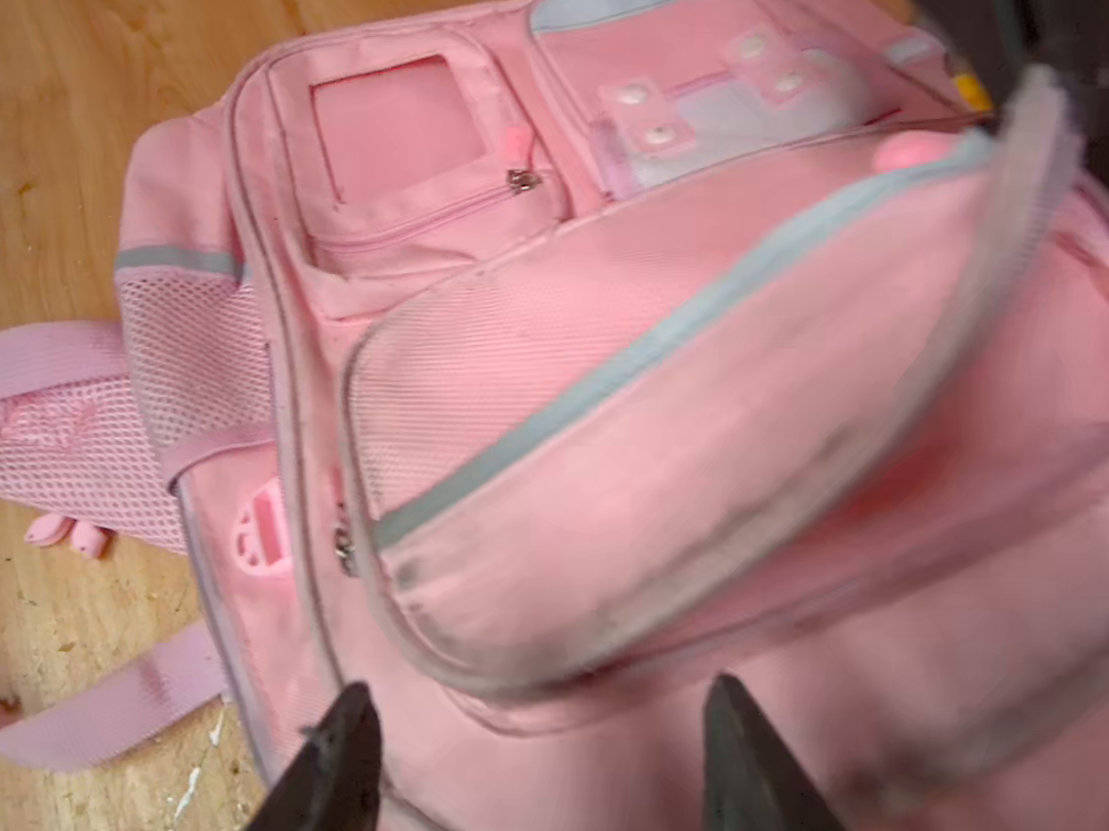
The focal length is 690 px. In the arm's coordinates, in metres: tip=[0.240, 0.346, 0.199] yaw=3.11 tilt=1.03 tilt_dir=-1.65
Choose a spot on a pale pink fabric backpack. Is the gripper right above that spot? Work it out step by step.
Pale pink fabric backpack: pixel (608, 376)
Spot straight below the gripper: (501, 753)
Gap right in the image ~ 0.021 m
Gap up in the image ~ 0.071 m
Image right, in the arm's axes = (cos(yaw), sin(yaw)) = (cos(3.11), sin(3.11)) = (-1.000, 0.032)
Image up, in the arm's axes = (-sin(yaw), cos(yaw)) = (-0.032, -1.000)
Move = gap right * image right + gap up * image up = 0.021 * (-1.000, 0.032) + 0.071 * (-0.032, -1.000) = (-0.023, -0.070) m
New position = tip + move = (0.240, 0.346) + (-0.023, -0.070) = (0.217, 0.276) m
Distance to move = sqrt((-0.023)**2 + (-0.070)**2) = 0.074 m
Lined up (within 0.02 m)? 0.074 >= 0.02, so no
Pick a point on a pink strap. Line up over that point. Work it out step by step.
Pink strap: pixel (110, 716)
Spot straight below the gripper: (501, 753)
Gap right in the image ~ -0.138 m
Gap up in the image ~ 0.011 m
Image right, in the arm's axes = (cos(yaw), sin(yaw)) = (cos(3.11), sin(3.11)) = (-1.000, 0.032)
Image up, in the arm's axes = (-sin(yaw), cos(yaw)) = (-0.032, -1.000)
Move = gap right * image right + gap up * image up = -0.138 * (-1.000, 0.032) + 0.011 * (-0.032, -1.000) = (0.138, -0.015) m
New position = tip + move = (0.240, 0.346) + (0.138, -0.015) = (0.378, 0.331) m
Distance to move = sqrt(0.138**2 + (-0.015)**2) = 0.139 m
Lined up already (within 0.02 m)? 0.139 >= 0.02, so no
